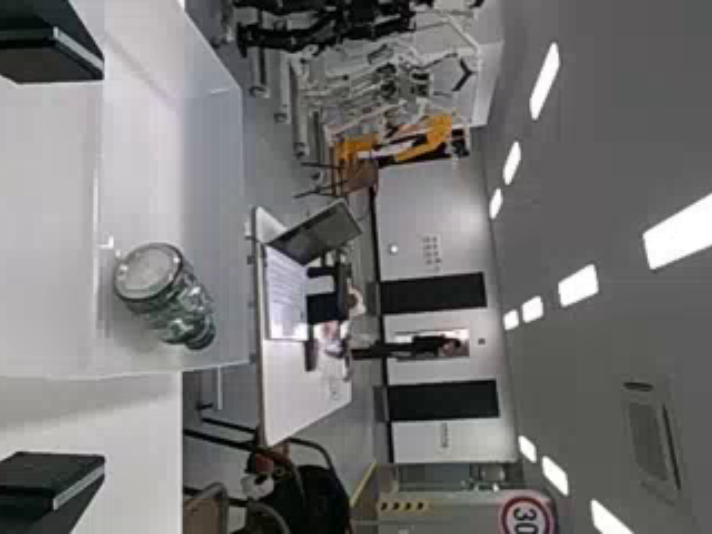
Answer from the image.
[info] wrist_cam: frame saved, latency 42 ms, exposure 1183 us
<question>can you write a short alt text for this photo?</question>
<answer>a sideways view of a robotics lab with a clear glass on a white surface, a laptop on a table and robots in the background.</answer>
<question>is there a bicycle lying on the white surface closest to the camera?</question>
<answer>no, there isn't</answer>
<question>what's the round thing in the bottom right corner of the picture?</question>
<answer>it's a round sign with a red border and the number 30 on it.</answer>
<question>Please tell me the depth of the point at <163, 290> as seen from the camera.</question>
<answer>Relative to the camera, the point at <163, 290> sits at a depth of 0.42 m.</answer>
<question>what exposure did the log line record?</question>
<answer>1183 us</answer>
